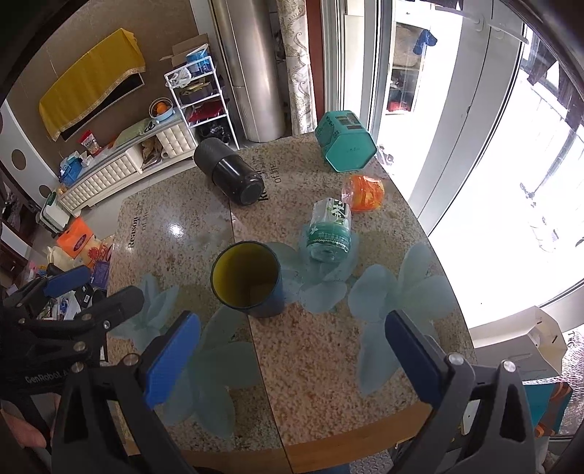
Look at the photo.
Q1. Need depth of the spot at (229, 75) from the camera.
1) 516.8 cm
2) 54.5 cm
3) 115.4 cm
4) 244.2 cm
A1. 3

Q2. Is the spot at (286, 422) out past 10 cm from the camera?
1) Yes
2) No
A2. 1

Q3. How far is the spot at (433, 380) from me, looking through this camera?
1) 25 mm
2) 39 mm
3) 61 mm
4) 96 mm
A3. 3

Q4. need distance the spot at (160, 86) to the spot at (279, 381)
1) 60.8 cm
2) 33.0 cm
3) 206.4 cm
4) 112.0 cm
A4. 3

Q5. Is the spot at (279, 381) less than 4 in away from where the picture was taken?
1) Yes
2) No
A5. 2

